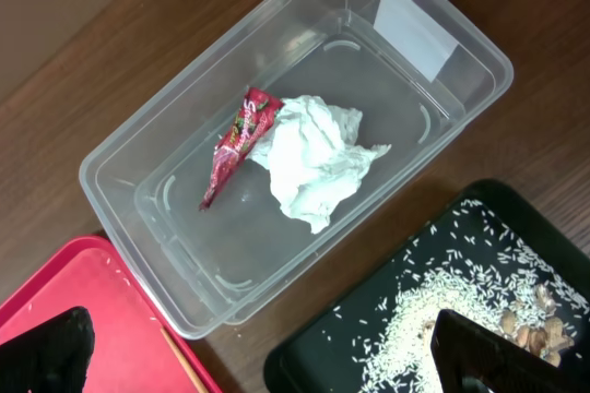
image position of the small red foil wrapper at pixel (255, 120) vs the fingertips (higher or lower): higher
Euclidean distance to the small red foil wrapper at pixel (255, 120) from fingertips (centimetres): 28.2
